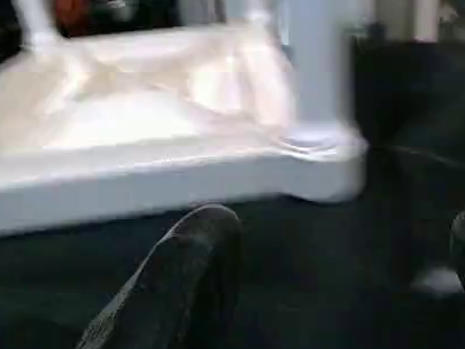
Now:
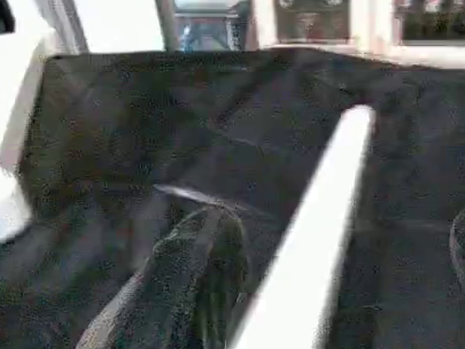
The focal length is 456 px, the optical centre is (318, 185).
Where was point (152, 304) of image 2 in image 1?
on the gripper
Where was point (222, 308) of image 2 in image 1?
on the gripper
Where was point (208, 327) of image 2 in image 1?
on the gripper
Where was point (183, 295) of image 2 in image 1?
on the gripper
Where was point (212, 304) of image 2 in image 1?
on the gripper
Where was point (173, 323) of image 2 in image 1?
on the gripper
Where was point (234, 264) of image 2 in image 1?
on the gripper
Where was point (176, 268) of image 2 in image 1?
on the gripper
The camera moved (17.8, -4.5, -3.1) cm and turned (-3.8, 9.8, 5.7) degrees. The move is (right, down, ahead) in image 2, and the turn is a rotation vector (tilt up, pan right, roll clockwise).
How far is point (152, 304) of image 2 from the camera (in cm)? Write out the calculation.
Match in image 1: it moves with the camera, so can't triangulate
Depth by eye ≈ 6.7 cm
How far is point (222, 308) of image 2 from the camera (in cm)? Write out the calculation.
Match in image 1: it moves with the camera, so can't triangulate
Depth by eye ≈ 8.2 cm
